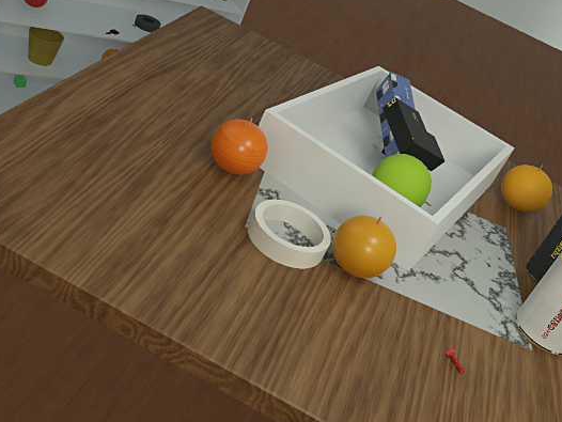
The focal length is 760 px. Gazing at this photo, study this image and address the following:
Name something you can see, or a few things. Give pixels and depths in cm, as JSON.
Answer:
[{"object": "box", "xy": [412, 134], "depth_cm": 104.2}]

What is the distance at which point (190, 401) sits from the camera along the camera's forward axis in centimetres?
147.3

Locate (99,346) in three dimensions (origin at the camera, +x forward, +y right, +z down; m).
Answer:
(1.490, -0.351, 0.263)

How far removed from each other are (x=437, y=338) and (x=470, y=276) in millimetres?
164

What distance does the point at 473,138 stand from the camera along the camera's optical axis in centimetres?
123.4

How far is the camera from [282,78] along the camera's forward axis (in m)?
1.28

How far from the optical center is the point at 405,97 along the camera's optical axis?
118.2 centimetres

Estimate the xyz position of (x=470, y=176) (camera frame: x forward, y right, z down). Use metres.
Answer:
(1.245, 0.307, -0.056)

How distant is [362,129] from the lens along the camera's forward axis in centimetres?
123.0

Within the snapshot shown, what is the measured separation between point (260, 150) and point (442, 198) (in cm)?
33.9

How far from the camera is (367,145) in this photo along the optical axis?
3.892 feet

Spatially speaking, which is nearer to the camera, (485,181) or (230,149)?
(230,149)

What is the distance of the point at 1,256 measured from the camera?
714 millimetres

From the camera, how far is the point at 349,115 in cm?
125.5

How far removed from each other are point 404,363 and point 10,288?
0.98 meters

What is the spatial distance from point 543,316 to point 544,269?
14.7 centimetres

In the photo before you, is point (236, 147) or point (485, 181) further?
point (485, 181)
